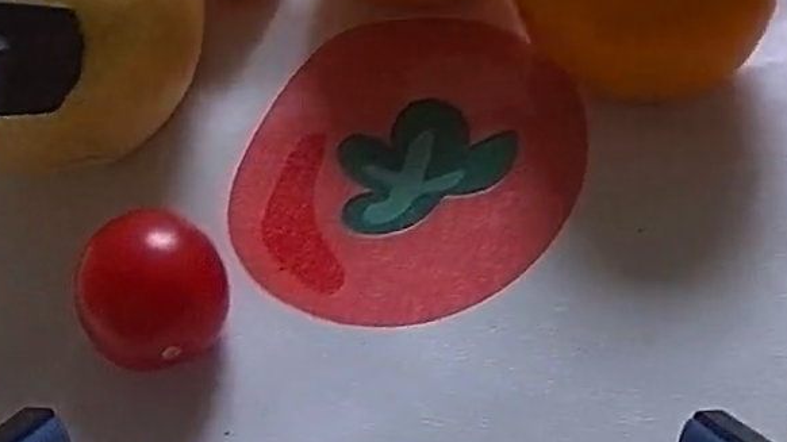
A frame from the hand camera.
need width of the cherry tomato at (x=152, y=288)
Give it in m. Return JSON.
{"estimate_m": 0.031}
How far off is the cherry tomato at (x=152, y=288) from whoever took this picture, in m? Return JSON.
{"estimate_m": 0.188}
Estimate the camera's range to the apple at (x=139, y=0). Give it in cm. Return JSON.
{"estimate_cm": 19.9}
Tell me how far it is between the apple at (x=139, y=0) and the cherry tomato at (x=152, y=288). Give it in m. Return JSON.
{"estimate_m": 0.058}
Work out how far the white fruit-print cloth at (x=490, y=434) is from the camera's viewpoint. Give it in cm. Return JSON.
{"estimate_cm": 18.3}
